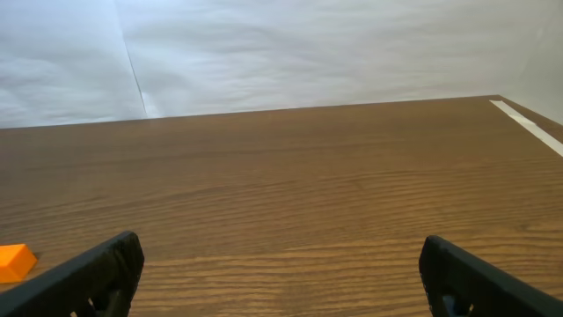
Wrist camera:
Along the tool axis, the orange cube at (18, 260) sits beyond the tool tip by 10 centimetres.
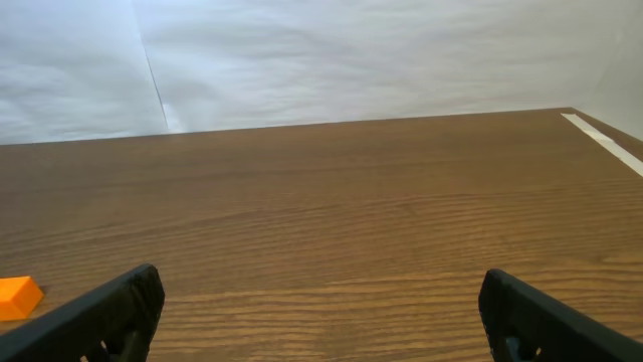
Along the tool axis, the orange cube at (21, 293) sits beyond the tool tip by 10 centimetres.
